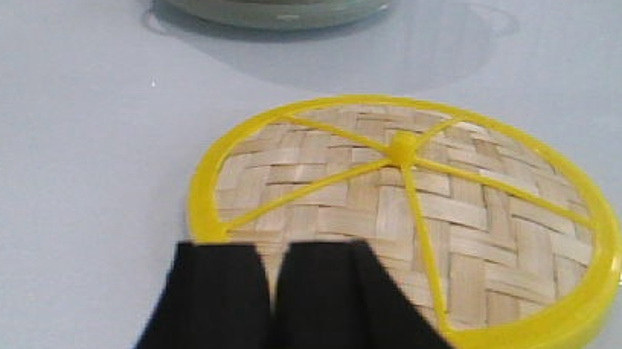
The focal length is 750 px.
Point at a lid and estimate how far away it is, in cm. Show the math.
Location: (453, 206)
Edges: (222, 137), (613, 299)
Apparent size = √((613 - 222)² + (299 - 137)²) = 423 px
Actual size ≈ 21.5 cm
Distance from the camera = focal length × actual size / apparent size = 750 × 21.5 / 423 = 38.1 cm
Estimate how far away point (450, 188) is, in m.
0.369
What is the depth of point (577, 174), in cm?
41.3
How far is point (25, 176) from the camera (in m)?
0.431
